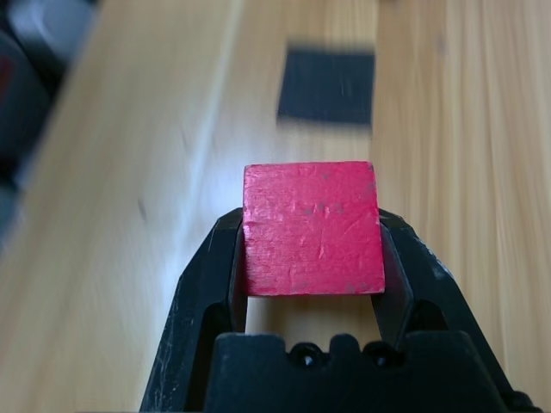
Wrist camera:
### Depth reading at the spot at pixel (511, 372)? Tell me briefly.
Around 0.129 metres.

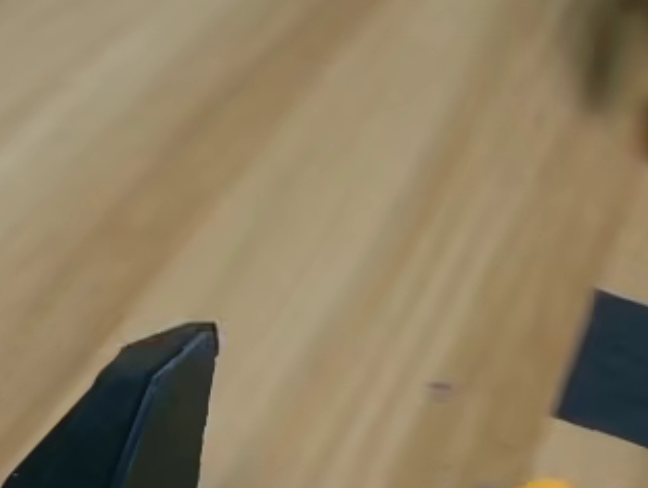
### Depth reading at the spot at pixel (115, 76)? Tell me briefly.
Around 0.374 metres.

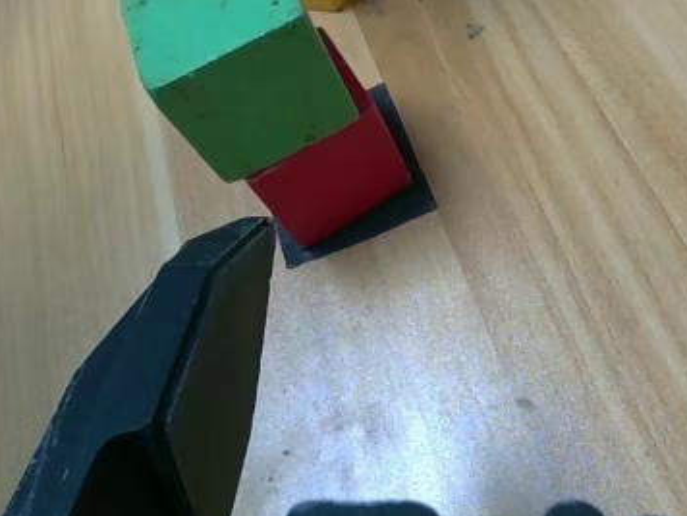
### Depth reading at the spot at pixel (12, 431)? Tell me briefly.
Around 0.241 metres.

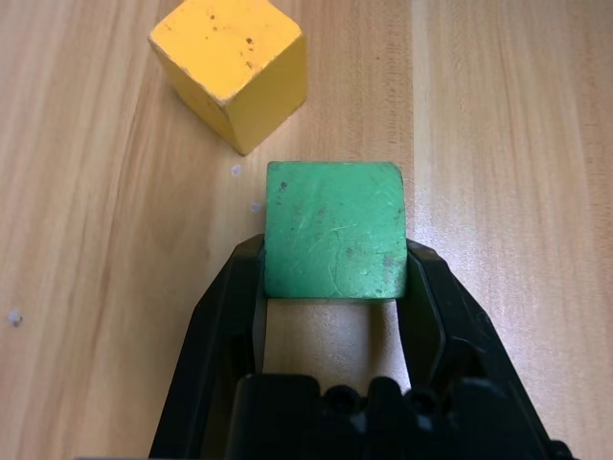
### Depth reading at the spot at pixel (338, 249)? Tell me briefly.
Around 0.101 metres.

